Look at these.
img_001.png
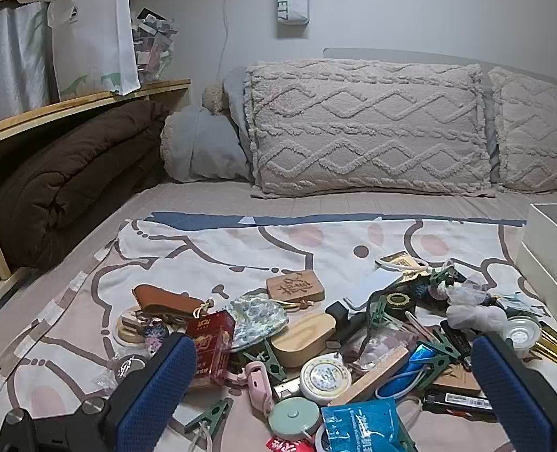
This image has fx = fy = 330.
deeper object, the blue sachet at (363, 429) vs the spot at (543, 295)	The spot at (543, 295)
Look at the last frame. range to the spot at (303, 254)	0.533 m
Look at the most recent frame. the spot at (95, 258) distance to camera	0.490 m
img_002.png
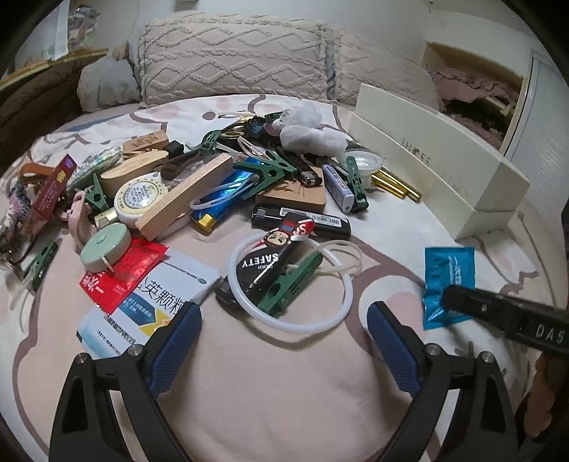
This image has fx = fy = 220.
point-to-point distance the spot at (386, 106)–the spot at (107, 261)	0.404 m
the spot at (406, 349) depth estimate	0.069 m
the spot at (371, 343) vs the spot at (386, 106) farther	The spot at (386, 106)
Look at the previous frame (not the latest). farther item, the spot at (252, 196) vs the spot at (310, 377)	The spot at (252, 196)
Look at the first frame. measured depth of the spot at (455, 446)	0.211 m
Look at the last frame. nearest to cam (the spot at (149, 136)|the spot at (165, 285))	The spot at (165, 285)
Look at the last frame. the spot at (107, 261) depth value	0.115 m
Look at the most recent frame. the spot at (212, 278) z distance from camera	0.129 m
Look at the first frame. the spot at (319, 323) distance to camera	0.371 m
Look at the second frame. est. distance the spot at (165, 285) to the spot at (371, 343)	0.130 m
